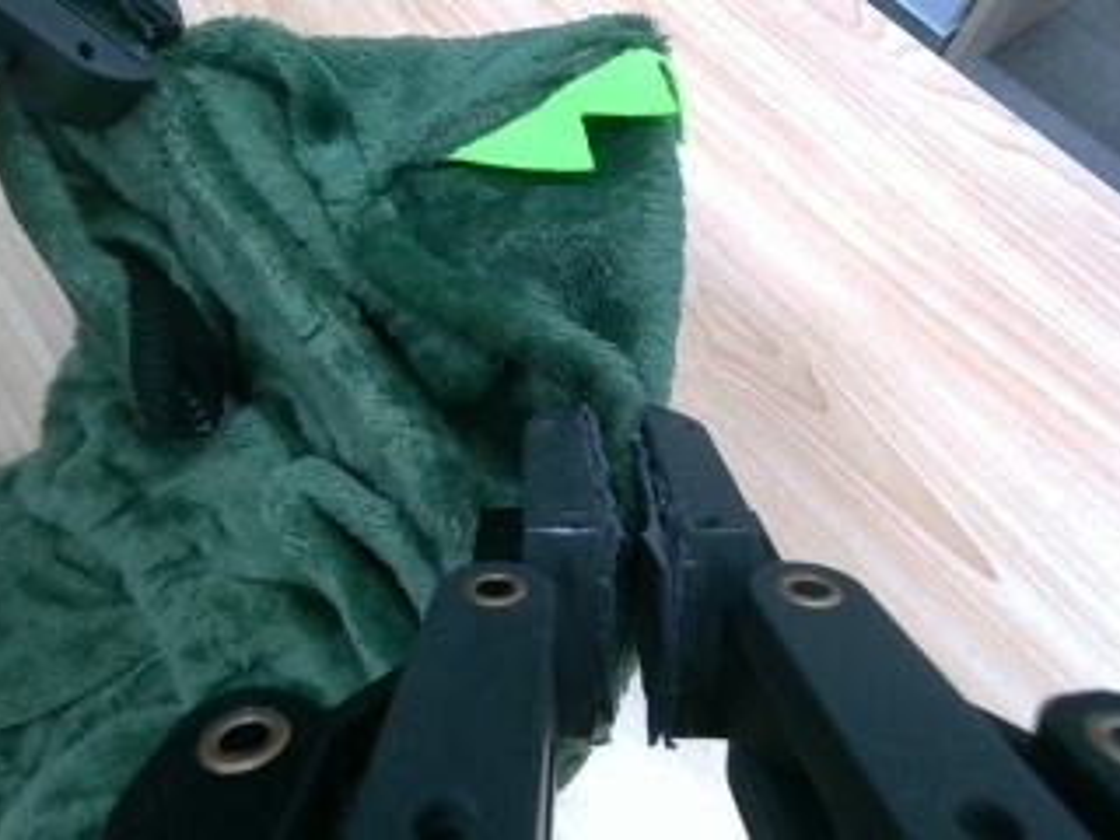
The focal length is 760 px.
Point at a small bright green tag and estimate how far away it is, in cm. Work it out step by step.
Pixel: (624, 89)
Endpoints: (552, 95), (585, 169)
Apparent span = sqrt((585 - 552)^2 + (169 - 95)^2) = 81 px
Real span ≈ 1.2 cm
Distance = focal length * real span / apparent span = 760 * 1.2 / 81 = 11.3 cm
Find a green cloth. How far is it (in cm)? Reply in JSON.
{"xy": [68, 589], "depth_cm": 17.6}
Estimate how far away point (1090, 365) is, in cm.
27.6
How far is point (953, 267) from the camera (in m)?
0.289
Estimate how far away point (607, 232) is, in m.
0.109
